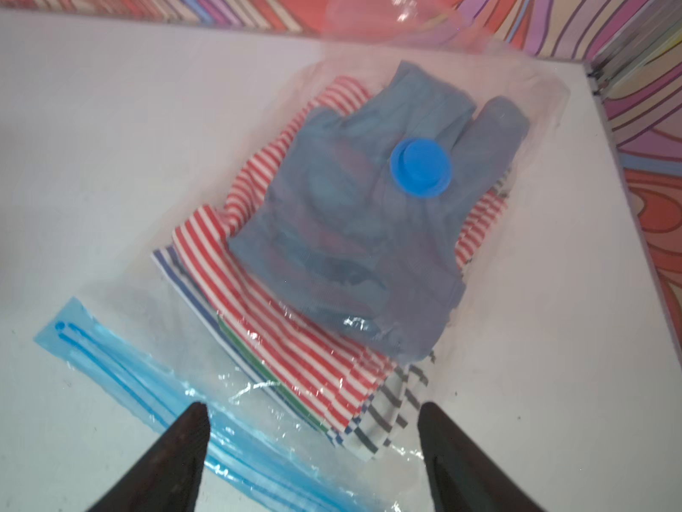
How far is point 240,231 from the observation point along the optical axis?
0.751ft

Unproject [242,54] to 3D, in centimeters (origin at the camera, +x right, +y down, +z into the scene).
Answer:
(-12.5, -23.7, 35.0)

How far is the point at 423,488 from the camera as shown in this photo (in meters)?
0.237

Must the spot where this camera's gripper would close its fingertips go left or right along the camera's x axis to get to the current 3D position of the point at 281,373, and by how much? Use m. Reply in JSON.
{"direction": "left", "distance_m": 0.036}

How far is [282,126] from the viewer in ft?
1.060

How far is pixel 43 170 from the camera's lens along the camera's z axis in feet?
0.846

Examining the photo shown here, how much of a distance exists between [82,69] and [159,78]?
87 mm

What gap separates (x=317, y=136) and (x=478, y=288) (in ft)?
0.689

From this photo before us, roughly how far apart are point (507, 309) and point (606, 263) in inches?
5.28

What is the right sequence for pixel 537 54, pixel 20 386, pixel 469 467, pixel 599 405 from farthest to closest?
pixel 537 54
pixel 599 405
pixel 20 386
pixel 469 467

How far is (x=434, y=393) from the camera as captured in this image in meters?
0.261

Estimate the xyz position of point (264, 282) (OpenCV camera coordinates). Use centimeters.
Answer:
(-6.4, 2.0, 22.8)

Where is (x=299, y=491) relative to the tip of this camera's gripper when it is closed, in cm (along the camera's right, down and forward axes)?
(-2.4, 12.0, 12.6)

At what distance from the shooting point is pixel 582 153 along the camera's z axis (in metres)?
0.387

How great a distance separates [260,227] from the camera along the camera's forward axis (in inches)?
9.04

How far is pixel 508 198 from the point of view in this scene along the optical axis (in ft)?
1.124

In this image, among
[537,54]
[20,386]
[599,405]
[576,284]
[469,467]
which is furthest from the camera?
[537,54]

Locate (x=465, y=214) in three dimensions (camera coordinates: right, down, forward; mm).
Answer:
(107, -34, 264)

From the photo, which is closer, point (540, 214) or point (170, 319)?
point (170, 319)

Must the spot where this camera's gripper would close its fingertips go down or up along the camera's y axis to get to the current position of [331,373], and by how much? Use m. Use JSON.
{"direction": "down", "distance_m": 0.031}

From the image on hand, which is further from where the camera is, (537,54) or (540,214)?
(537,54)

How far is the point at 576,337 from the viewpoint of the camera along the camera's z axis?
30.2 centimetres

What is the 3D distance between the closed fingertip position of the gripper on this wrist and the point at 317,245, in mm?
150

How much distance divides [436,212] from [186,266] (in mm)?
213

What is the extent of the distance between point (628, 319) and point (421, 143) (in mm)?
272

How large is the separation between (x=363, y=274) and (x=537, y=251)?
0.214 meters

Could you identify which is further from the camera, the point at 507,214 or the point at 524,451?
the point at 507,214
